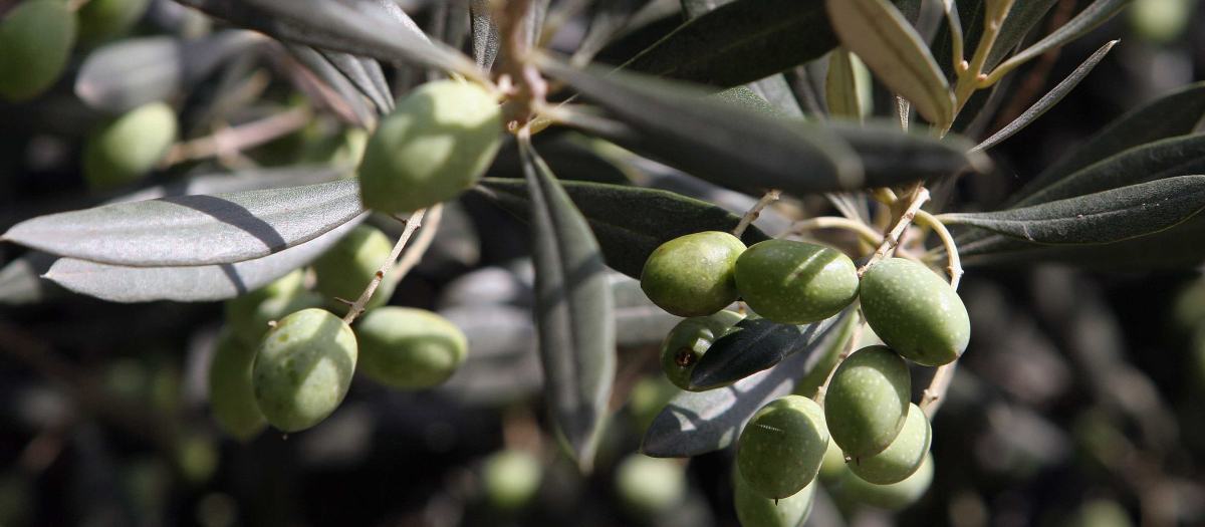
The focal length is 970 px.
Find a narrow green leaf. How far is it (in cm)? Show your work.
Position in the image: (570, 309)
Opposite edges: (529, 141), (589, 468)
Size in the image = sqrt((589 - 529)**2 + (468 - 141)**2) = 332 px
True size ~ 4.7 cm
Depth = focal length * true size / size in the image = 970 * 4.7 / 332 = 13.7 cm
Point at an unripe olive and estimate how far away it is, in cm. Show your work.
Position in the image: (430, 147)
Opposite edges: (364, 202), (493, 96)
Size in the image = sqrt((493 - 364)**2 + (202 - 96)**2) = 167 px
True size ~ 2.2 cm
Depth = focal length * true size / size in the image = 970 * 2.2 / 167 = 12.8 cm
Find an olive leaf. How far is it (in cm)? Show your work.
Position in the image: (752, 141)
Opposite edges: (546, 68), (976, 163)
Size in the image = sqrt((976 - 546)**2 + (163 - 68)**2) = 440 px
True size ~ 5.2 cm
Depth = focal length * true size / size in the image = 970 * 5.2 / 440 = 11.5 cm
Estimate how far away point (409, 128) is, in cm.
13.0
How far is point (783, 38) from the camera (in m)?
0.16
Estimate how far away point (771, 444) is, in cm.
16.1
